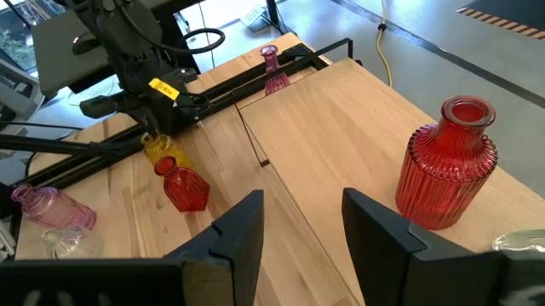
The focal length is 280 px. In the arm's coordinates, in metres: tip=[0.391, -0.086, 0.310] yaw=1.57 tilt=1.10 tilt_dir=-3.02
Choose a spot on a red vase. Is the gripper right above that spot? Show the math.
Red vase: at (451, 155)
Spot straight below the gripper: (334, 305)
Error right in the image ≈ 0.098 m
Error up in the image ≈ 0.069 m
Image right, in the arm's axes = (cos(yaw), sin(yaw)) = (cos(1.57), sin(1.57)) = (0.001, 1.000)
Image up, in the arm's axes = (-sin(yaw), cos(yaw)) = (-1.000, 0.001)
Move = error right × image right + error up × image up = 0.098 × (0.001, 1.000) + 0.069 × (-1.000, 0.001) = (-0.069, 0.098) m
Target = tip + move = (0.391, -0.086) + (-0.069, 0.098) = (0.322, 0.012) m
Distance to move = √((-0.069)² + 0.098²) = 0.120 m
Lined up (within 0.02 m)? 0.120 ≥ 0.02, so no
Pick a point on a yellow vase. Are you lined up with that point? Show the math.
Yellow vase: at (159, 145)
Spot straight below the gripper: (334, 305)
Error right in the image ≈ -0.271 m
Error up in the image ≈ 0.270 m
Image right, in the arm's axes = (cos(yaw), sin(yaw)) = (cos(1.57), sin(1.57)) = (0.001, 1.000)
Image up, in the arm's axes = (-sin(yaw), cos(yaw)) = (-1.000, 0.001)
Move = error right × image right + error up × image up = -0.271 × (0.001, 1.000) + 0.270 × (-1.000, 0.001) = (-0.270, -0.271) m
Target = tip + move = (0.391, -0.086) + (-0.270, -0.271) = (0.121, -0.357) m
Distance to move = √((-0.270)² + (-0.271)²) = 0.383 m
Lined up (within 0.02 m)? 0.383 ≥ 0.02, so no
